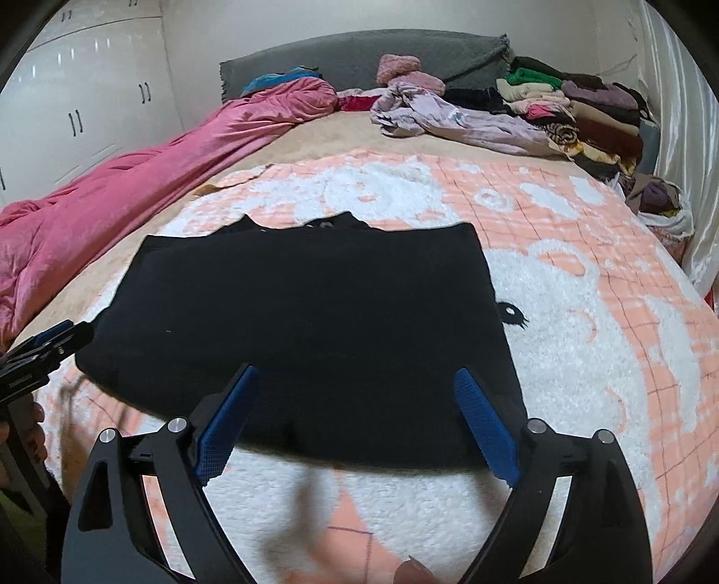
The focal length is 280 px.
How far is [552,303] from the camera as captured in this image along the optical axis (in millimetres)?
207

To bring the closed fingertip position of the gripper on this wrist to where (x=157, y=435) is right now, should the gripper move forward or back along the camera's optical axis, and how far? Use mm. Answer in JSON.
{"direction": "back", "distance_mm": 71}

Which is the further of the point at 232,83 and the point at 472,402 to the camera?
the point at 232,83

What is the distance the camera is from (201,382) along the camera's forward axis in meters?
0.175

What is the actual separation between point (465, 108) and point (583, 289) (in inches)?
62.56

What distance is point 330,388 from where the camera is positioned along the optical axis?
0.164 meters

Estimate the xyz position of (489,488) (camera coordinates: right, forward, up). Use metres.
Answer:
(0.075, 0.114, -0.109)

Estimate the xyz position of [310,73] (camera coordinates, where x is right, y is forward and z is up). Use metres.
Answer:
(-0.310, 1.372, 1.474)

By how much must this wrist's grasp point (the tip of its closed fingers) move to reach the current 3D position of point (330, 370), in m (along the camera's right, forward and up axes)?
(-0.019, 0.043, -0.012)

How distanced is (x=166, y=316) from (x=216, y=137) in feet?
2.370

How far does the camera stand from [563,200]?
0.363m

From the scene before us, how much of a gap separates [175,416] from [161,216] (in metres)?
0.549

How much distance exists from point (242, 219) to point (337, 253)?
0.497 ft

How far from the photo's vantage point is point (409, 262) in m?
0.241

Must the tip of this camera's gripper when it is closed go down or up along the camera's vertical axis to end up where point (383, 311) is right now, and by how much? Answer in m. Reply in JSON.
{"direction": "up", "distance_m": 0.024}

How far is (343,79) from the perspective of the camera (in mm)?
1437

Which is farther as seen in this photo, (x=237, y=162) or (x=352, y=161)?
(x=237, y=162)

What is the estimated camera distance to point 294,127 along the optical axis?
1083mm

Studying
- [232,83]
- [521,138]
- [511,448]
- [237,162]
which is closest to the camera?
[511,448]

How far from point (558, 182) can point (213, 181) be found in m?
0.836

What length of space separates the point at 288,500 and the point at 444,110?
1.016 metres

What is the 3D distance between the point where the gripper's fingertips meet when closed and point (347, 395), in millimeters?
41

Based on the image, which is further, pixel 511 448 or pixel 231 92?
pixel 231 92

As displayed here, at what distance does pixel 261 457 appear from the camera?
142 mm

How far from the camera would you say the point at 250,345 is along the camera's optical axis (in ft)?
0.604

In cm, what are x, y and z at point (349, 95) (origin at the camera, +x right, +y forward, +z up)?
(-4.5, 133.1, 119.3)

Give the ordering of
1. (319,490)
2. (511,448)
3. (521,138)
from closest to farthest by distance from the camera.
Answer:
(511,448)
(319,490)
(521,138)
